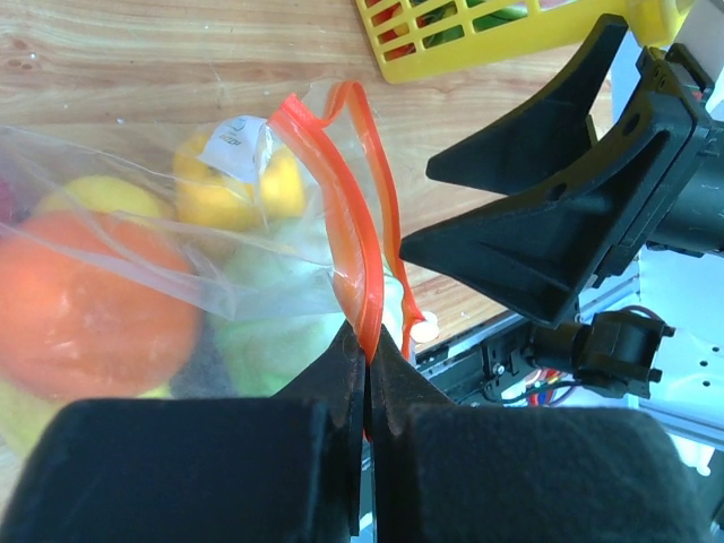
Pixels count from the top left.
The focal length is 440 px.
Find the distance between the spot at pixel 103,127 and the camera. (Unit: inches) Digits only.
10.6
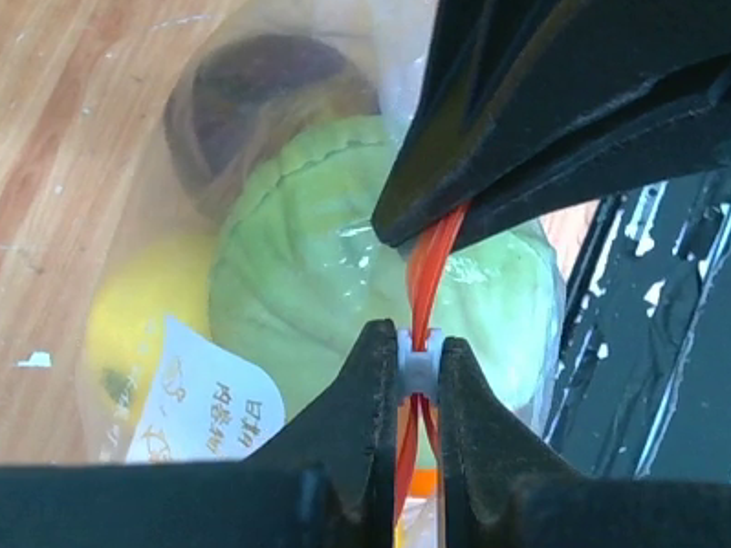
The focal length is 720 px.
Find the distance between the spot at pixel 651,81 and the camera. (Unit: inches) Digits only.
3.5
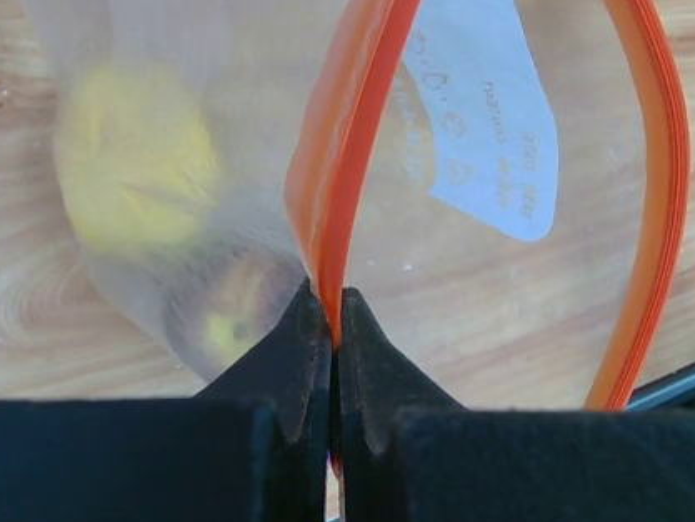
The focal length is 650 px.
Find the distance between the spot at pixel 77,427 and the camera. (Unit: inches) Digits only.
1.3
